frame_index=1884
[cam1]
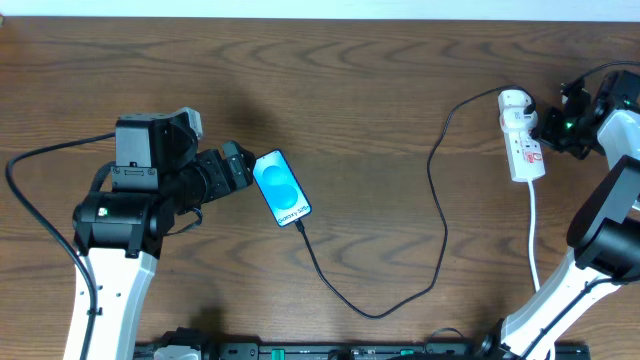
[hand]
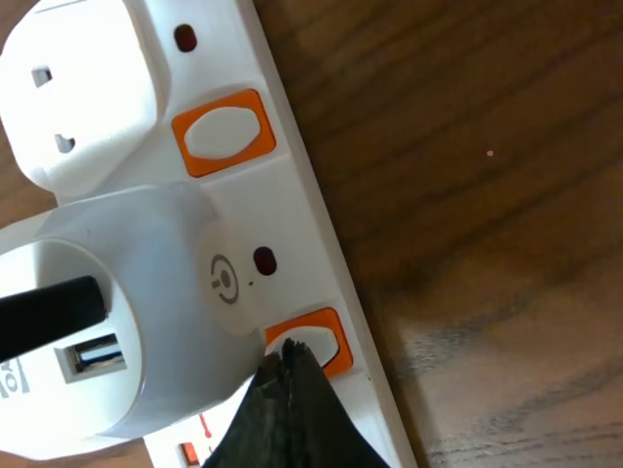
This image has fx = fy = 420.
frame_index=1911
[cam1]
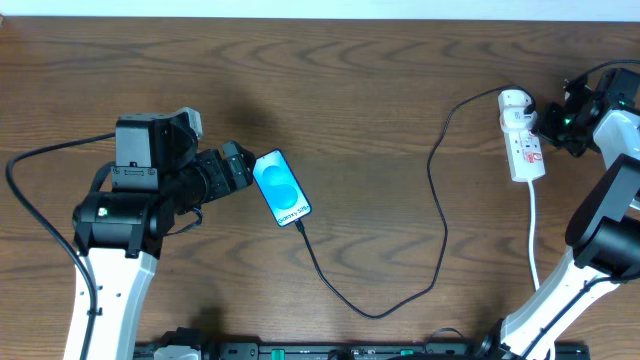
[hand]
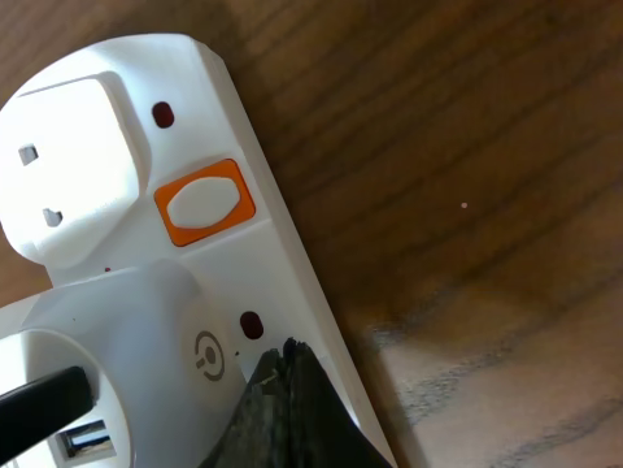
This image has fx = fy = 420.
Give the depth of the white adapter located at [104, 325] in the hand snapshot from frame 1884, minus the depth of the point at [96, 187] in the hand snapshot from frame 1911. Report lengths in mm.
-31 millimeters.
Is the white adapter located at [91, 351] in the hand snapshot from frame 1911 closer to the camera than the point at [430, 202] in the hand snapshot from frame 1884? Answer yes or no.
Yes.
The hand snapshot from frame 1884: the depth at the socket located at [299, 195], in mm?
99 millimeters.
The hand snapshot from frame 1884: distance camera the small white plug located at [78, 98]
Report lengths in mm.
98 millimeters.
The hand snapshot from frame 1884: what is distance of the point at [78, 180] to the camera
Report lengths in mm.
102 millimeters.
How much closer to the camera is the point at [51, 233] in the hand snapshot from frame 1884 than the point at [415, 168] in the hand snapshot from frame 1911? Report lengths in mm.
39 millimeters.
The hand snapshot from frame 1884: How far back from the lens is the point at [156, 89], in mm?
94 millimeters.
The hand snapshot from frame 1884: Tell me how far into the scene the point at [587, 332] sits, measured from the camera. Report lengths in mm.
106 millimeters.
